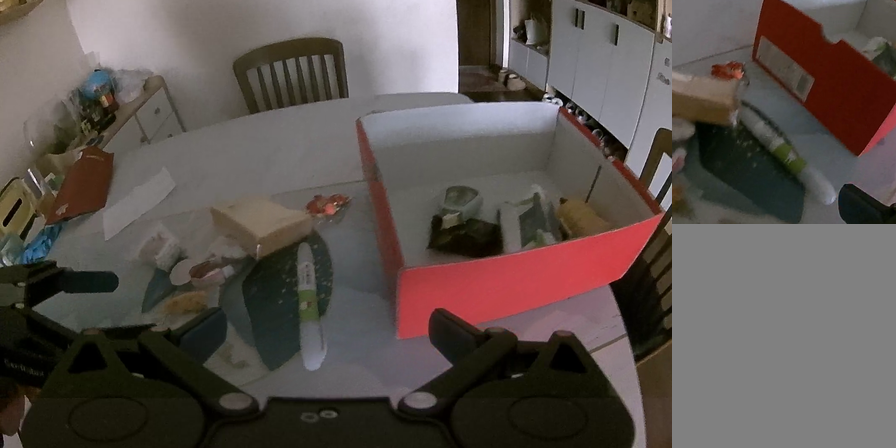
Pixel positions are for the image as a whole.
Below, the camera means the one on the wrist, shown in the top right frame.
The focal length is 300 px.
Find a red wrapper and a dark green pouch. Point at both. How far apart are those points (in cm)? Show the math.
Red wrapper: at (728, 70), depth ≈ 38.0 cm
Dark green pouch: at (746, 169), depth ≈ 29.6 cm
Offset across the image ≈ 11.5 cm
Depth offset = 38.0 − 29.6 = 8.4 cm
Total distance = √(offset across the image² + depth offset²) = √(11.5² + 8.4²) = 14.2 cm
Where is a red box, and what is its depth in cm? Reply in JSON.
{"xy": [830, 85], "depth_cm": 32.5}
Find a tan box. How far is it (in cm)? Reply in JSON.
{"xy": [686, 97], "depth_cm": 27.9}
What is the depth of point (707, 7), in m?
0.51
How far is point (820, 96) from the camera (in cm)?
34.4
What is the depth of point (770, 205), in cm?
27.1
